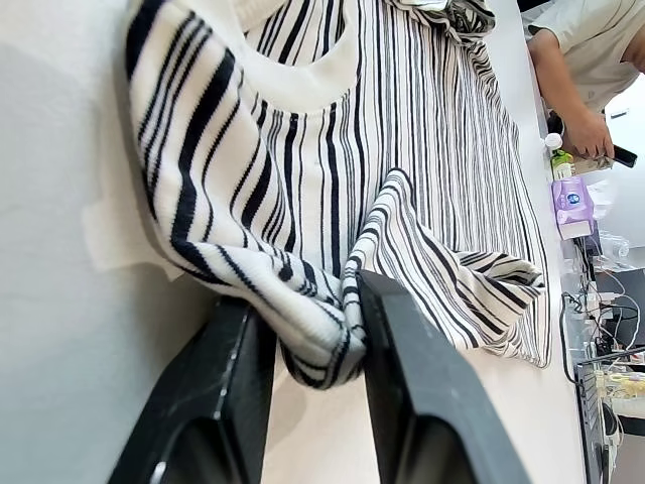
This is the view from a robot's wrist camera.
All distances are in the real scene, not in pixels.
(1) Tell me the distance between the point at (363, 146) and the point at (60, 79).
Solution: About 10.5 centimetres apart.
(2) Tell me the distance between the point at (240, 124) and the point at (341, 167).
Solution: About 5.6 centimetres apart.
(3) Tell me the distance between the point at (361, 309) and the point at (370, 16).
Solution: About 16.6 centimetres apart.
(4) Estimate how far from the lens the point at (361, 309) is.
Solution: Depth: 7.6 centimetres.
